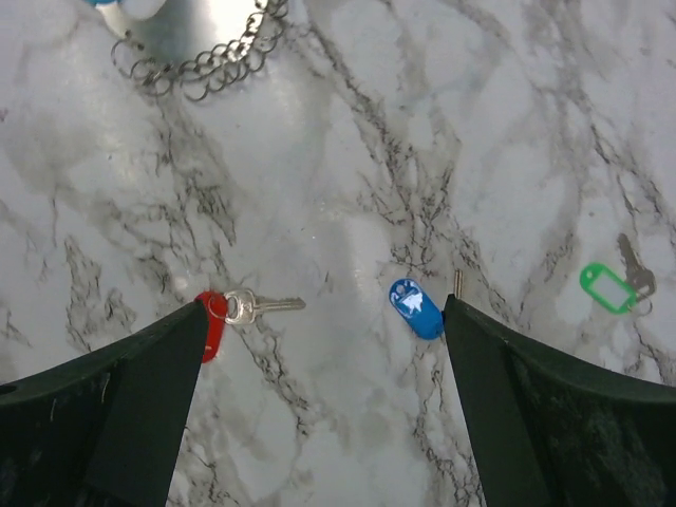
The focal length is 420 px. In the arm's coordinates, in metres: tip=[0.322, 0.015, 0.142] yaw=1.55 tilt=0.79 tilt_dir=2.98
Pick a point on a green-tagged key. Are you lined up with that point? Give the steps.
Green-tagged key: at (609, 286)
Where the gripper would land if lowered vertically: (303, 268)
Error right in the image ~ 0.224 m
Error up in the image ~ -0.018 m
Image right, in the arm's axes = (cos(yaw), sin(yaw)) = (cos(1.55), sin(1.55)) = (0.021, 1.000)
Image up, in the arm's axes = (-sin(yaw), cos(yaw)) = (-1.000, 0.021)
Move = error right * image right + error up * image up = 0.224 * (0.021, 1.000) + (-0.018) * (-1.000, 0.021) = (0.023, 0.224) m
Goal = tip + move = (0.322, 0.015) + (0.023, 0.224) = (0.345, 0.239) m
Length of the move = sqrt(0.023**2 + 0.224**2) = 0.225 m
Lined up (within 0.02 m)? 0.225 >= 0.02, so no
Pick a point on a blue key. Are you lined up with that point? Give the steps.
Blue key: at (414, 308)
Where the gripper would land if lowered vertically: (303, 268)
Error right in the image ~ 0.075 m
Error up in the image ~ -0.028 m
Image right, in the arm's axes = (cos(yaw), sin(yaw)) = (cos(1.55), sin(1.55)) = (0.021, 1.000)
Image up, in the arm's axes = (-sin(yaw), cos(yaw)) = (-1.000, 0.021)
Move = error right * image right + error up * image up = 0.075 * (0.021, 1.000) + (-0.028) * (-1.000, 0.021) = (0.030, 0.074) m
Goal = tip + move = (0.322, 0.015) + (0.030, 0.074) = (0.352, 0.089) m
Length of the move = sqrt(0.030**2 + 0.074**2) = 0.080 m
Lined up (within 0.02 m)? 0.080 >= 0.02, so no
